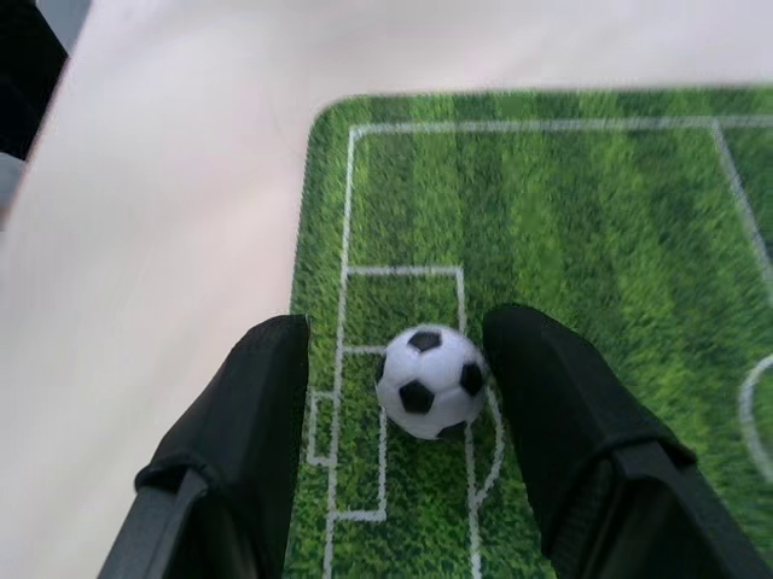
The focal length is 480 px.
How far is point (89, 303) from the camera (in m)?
0.128
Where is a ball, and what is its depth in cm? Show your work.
Location: (433, 370)
Endpoints: (388, 345), (476, 417)
Size in the image = √((476 − 388)² + (417 − 345)²) = 114 px
Real size ≈ 2.3 cm
Distance = focal length × real size ÷ size in the image = 480 × 2.3 ÷ 114 = 9.7 cm
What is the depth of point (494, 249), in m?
0.125
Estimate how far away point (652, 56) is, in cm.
15.0
